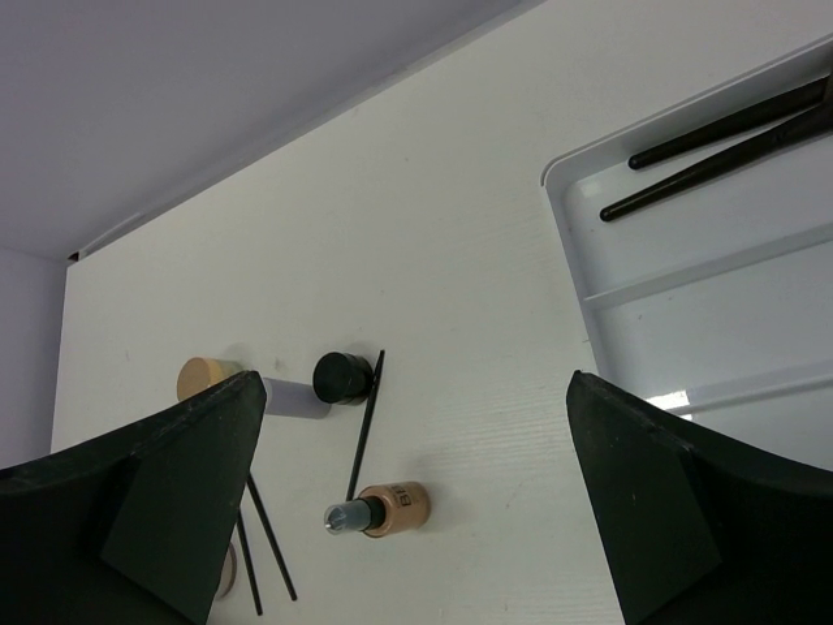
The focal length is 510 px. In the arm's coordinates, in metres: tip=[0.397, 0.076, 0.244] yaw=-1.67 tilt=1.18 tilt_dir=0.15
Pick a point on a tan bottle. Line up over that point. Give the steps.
Tan bottle: at (388, 508)
Spot straight below the gripper: (605, 417)
Gap right in the picture ≈ -0.143 m
Gap up in the picture ≈ -0.061 m
Picture right, in the arm's axes = (cos(yaw), sin(yaw)) = (cos(-1.67), sin(-1.67)) = (-0.099, -0.995)
Picture up, in the arm's axes = (-sin(yaw), cos(yaw)) = (0.995, -0.099)
Move = gap right · picture right + gap up · picture up = -0.143 · (-0.099, -0.995) + (-0.061) · (0.995, -0.099) = (-0.047, 0.148) m
Target = tip + move = (0.397, 0.076) + (-0.047, 0.148) = (0.350, 0.224) m
Distance to move = √((-0.047)² + 0.148²) = 0.155 m
Lined up already (within 0.02 m)? 0.155 ≥ 0.02, so no
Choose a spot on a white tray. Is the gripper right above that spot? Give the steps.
White tray: at (704, 289)
Spot straight below the gripper: (605, 417)
Gap right in the picture ≈ 0.071 m
Gap up in the picture ≈ 0.077 m
Picture right, in the arm's axes = (cos(yaw), sin(yaw)) = (cos(-1.67), sin(-1.67)) = (-0.099, -0.995)
Picture up, in the arm's axes = (-sin(yaw), cos(yaw)) = (0.995, -0.099)
Move = gap right · picture right + gap up · picture up = 0.071 · (-0.099, -0.995) + 0.077 · (0.995, -0.099) = (0.070, -0.078) m
Target = tip + move = (0.397, 0.076) + (0.070, -0.078) = (0.467, -0.002) m
Distance to move = √(0.070² + (-0.078)²) = 0.105 m
Lined up (within 0.02 m)? 0.105 ≥ 0.02, so no
